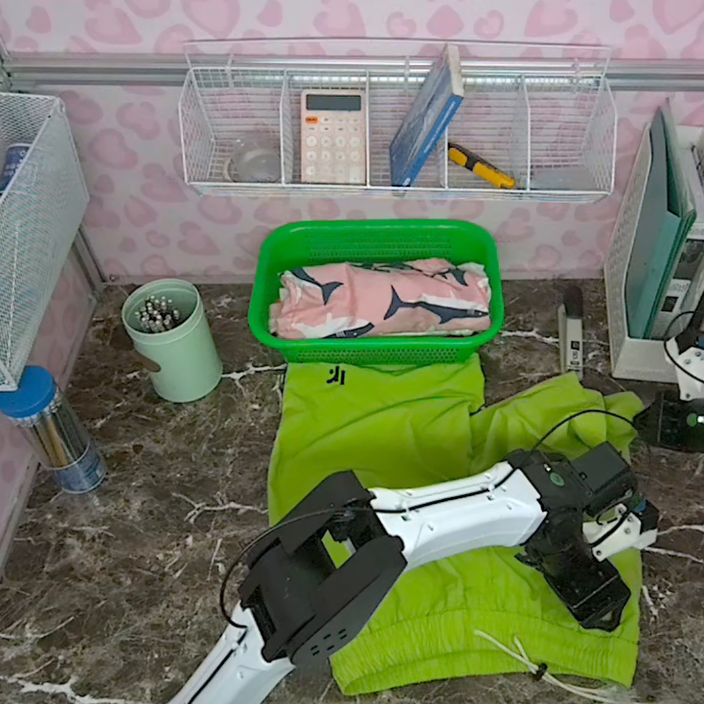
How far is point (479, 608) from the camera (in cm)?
85.9
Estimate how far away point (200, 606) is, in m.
0.879
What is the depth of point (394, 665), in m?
0.822
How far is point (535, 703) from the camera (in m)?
0.808
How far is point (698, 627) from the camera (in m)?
0.861
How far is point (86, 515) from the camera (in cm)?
96.1
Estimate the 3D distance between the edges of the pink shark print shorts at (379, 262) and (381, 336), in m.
0.105
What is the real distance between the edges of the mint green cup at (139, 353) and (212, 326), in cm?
11.1
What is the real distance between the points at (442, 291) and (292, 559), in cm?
53.2
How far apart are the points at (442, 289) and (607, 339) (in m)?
0.313
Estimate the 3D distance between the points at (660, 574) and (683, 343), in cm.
29.2
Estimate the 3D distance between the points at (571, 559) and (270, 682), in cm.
34.0
